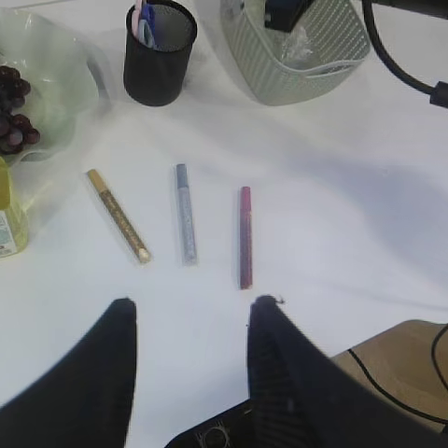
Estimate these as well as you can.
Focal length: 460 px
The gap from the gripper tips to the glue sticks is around 0.422 m.
